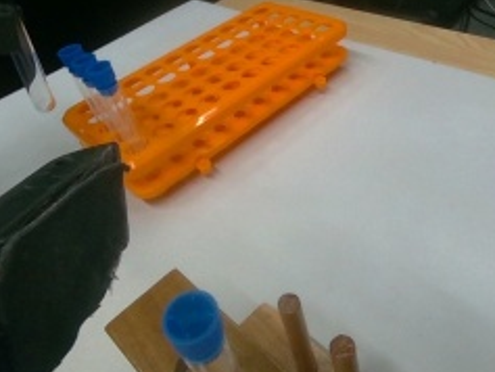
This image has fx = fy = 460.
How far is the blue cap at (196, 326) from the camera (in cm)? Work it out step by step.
Real size ≈ 1.5 cm
Edges: (168, 336), (220, 319)
Apparent size = √((220 − 168)² + (336 − 319)²) = 55 px
Distance from the camera = focal length × real size / apparent size = 460 × 1.5 / 55 = 12.5 cm
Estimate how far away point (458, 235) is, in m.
0.280
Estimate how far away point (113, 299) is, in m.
0.287
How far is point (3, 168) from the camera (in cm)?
42.1
